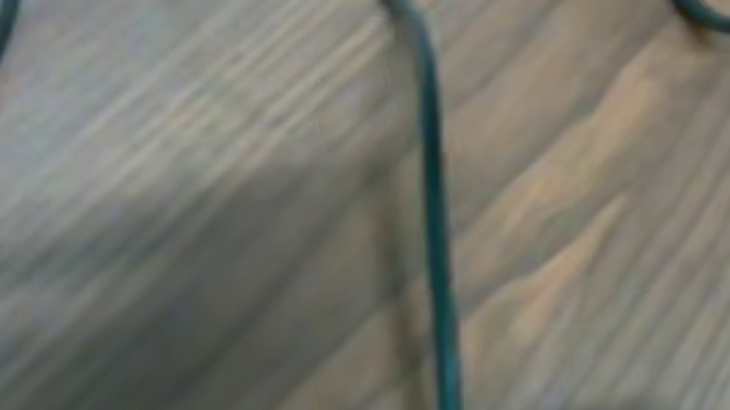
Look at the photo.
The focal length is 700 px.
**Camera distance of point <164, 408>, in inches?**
5.9 in

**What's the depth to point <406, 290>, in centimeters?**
15.4 cm

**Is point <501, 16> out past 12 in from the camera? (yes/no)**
no

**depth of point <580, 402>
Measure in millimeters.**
132 mm

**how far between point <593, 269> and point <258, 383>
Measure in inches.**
3.0 in

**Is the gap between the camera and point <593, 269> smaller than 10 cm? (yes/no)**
no

